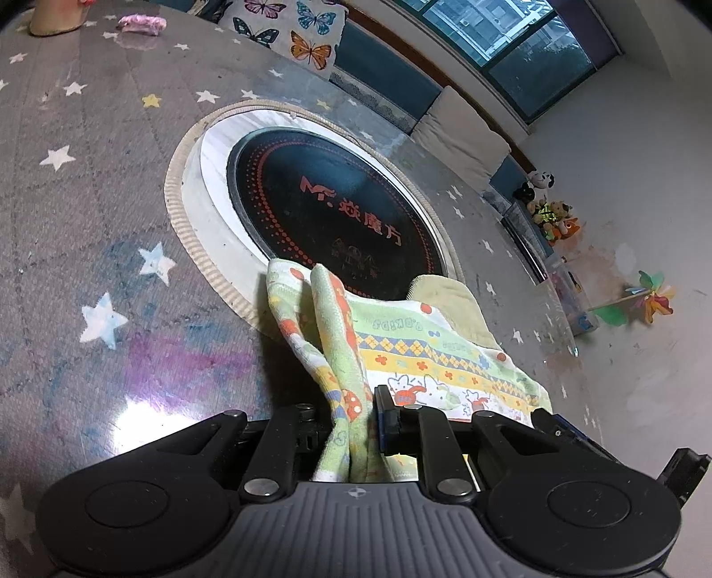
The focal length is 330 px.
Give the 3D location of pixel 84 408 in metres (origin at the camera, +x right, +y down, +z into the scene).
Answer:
(-0.105, 0.036, 0.089)

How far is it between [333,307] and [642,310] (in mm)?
1753

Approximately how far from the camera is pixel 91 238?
4.67 inches

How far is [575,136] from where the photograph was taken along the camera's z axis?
6.195 feet

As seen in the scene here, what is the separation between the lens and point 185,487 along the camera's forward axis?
55 mm

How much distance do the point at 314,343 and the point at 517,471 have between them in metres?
0.11

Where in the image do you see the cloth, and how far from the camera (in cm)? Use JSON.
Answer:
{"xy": [427, 351], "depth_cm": 20.2}

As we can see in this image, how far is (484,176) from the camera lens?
1.78 metres

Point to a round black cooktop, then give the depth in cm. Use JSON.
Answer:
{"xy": [334, 218], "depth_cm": 26.3}

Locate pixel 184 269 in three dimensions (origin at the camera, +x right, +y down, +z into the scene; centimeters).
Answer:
(-8.8, -2.2, 14.9)

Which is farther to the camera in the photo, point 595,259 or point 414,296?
point 595,259

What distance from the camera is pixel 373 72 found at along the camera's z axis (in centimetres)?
141.7

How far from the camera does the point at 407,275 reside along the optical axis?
0.954ft

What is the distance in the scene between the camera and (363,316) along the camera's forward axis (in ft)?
0.61

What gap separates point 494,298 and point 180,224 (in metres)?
0.35

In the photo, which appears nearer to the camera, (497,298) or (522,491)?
(522,491)

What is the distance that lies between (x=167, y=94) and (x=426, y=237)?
0.30 m

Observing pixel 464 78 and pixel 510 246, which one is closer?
pixel 510 246

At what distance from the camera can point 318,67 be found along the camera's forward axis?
1.20 metres
